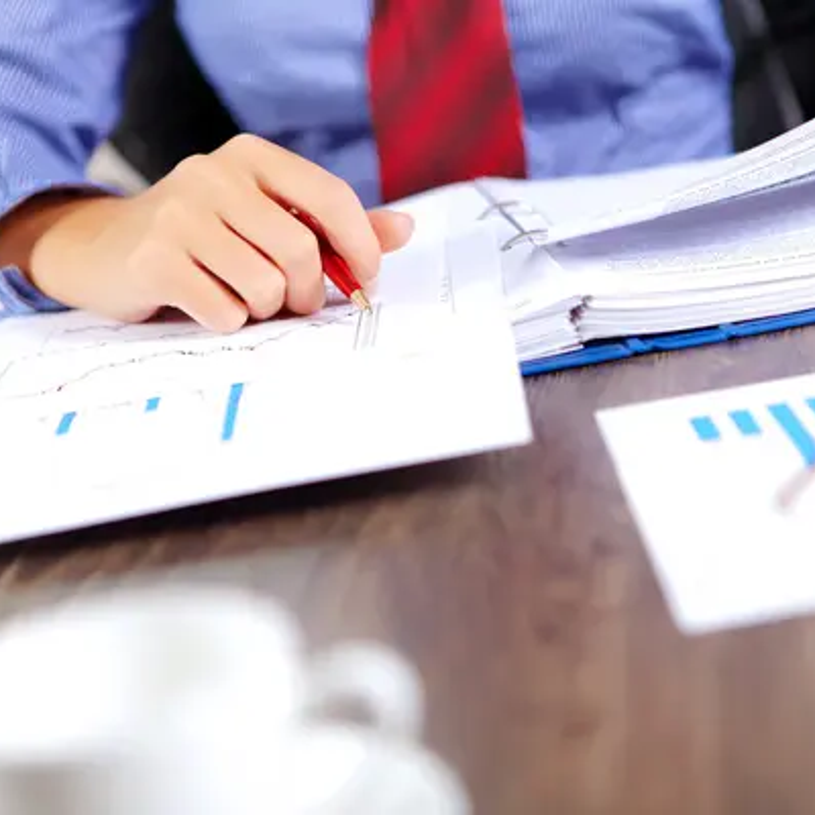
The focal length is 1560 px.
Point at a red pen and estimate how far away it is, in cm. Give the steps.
Pixel: (335, 263)
Edge pixels: (296, 208), (365, 310)
Apparent size = sqrt((365 - 296)^2 + (310 - 208)^2) = 123 px
Actual size: about 5.5 cm
Distance from the camera = focal length * actual size / apparent size = 1560 * 5.5 / 123 = 69.8 cm
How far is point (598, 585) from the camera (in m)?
0.504
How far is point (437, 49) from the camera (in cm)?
91.2
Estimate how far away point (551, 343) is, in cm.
64.8
